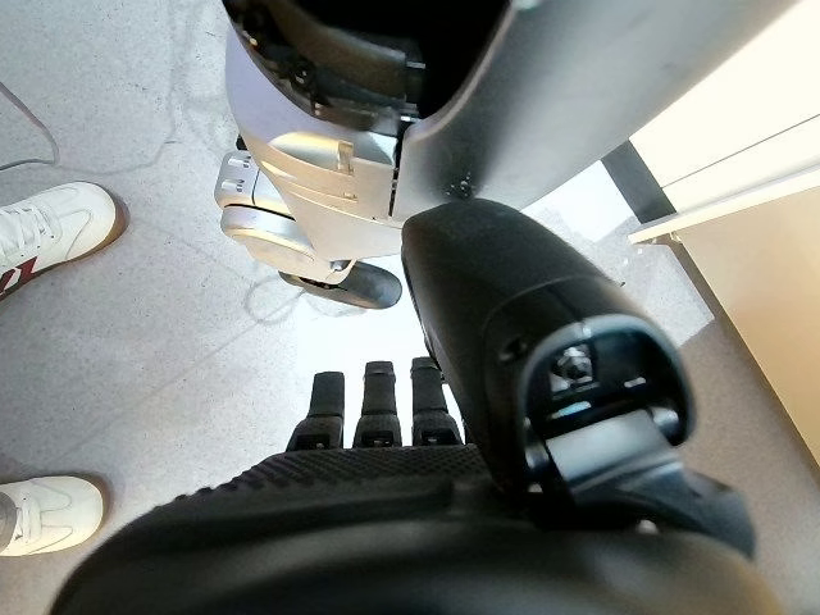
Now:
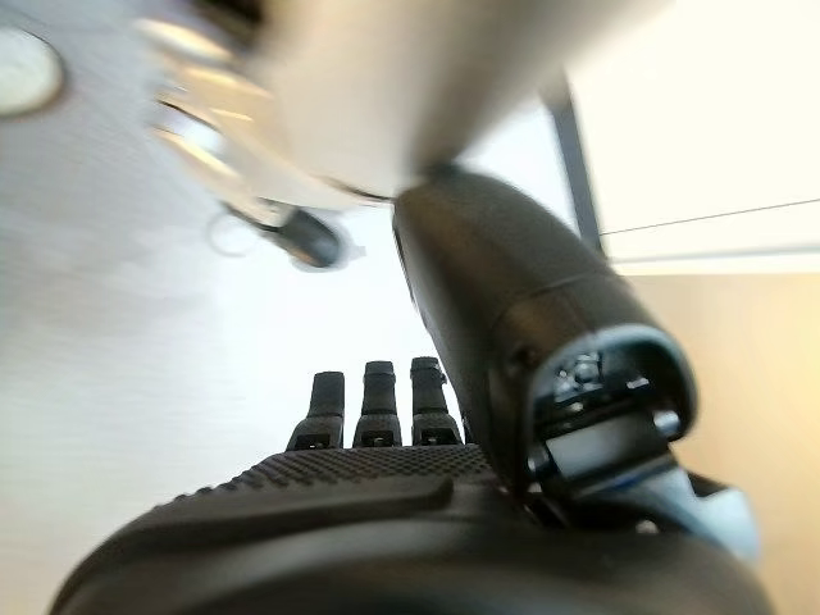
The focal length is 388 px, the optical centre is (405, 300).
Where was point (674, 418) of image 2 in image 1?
on the gripper
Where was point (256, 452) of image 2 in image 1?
hidden
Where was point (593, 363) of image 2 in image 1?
on the gripper
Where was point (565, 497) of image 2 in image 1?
on the gripper
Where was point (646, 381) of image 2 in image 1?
on the gripper
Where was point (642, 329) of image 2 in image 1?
on the gripper
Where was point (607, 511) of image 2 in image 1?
on the gripper
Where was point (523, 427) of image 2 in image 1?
on the gripper
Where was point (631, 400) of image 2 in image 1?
on the gripper
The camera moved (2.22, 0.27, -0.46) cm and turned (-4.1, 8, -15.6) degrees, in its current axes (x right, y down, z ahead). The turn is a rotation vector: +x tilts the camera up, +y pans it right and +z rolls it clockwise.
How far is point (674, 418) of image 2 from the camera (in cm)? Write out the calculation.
Match in image 1: it moves with the camera, so can't triangulate
Estimated depth ≈ 5.3 cm
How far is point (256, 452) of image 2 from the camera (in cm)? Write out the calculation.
Match in image 1: hidden, so can't triangulate
Estimated depth ≈ 72.5 cm
